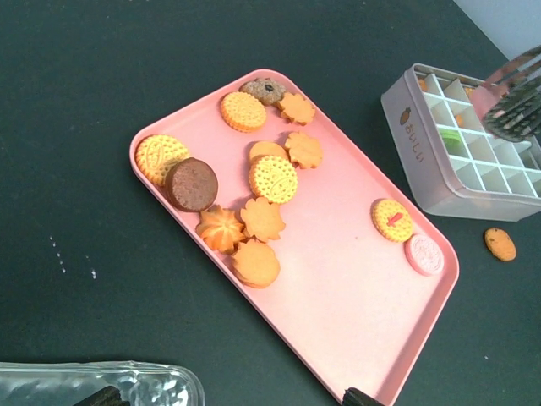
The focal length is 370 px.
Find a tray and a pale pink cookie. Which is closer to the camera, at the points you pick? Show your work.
Tray: at (349, 304), depth ~ 32.5 cm
Pale pink cookie: at (424, 254), depth ~ 37.5 cm
Comparison: 32.5 < 37.5
Closer to the camera: tray
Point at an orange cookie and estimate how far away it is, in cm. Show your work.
Pixel: (302, 145)
Opposite edges: (286, 142), (321, 160)
Size in pixels = sqrt((321 - 286)**2 + (160 - 142)**2) = 39 px
Real size ~ 4.0 cm
Depth = focal length * real size / size in pixels = 370 * 4.0 / 39 = 37.9 cm
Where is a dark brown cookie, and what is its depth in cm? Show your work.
Pixel: (190, 181)
Opposite edges: (191, 157), (191, 211)
Size in pixels = 211 - 157 = 54 px
Real size ~ 4.4 cm
Depth = focal length * real size / size in pixels = 370 * 4.4 / 54 = 30.1 cm
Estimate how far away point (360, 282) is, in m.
0.340
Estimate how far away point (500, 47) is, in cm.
73.3
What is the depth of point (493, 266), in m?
0.416
